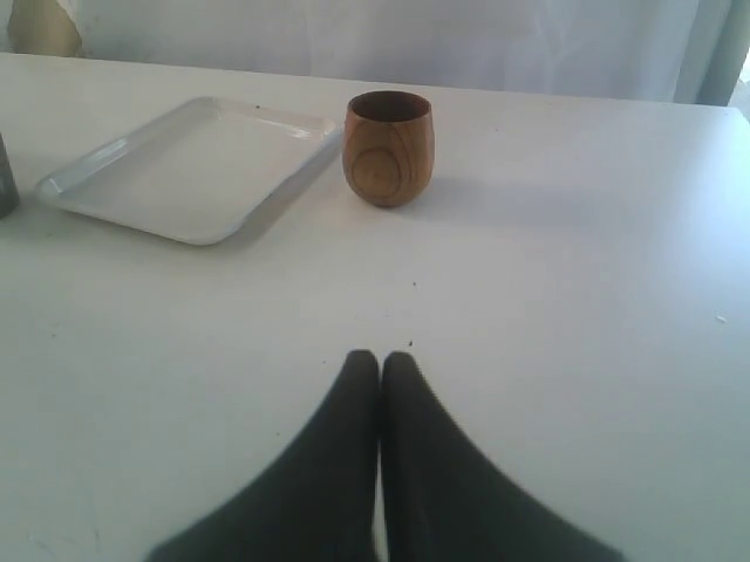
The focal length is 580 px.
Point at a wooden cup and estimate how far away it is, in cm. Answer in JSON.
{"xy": [388, 146], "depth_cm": 44.3}
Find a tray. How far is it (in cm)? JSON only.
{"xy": [189, 171], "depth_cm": 53.1}
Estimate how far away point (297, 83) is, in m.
0.73
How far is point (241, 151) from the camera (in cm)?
56.6
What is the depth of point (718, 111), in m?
0.66
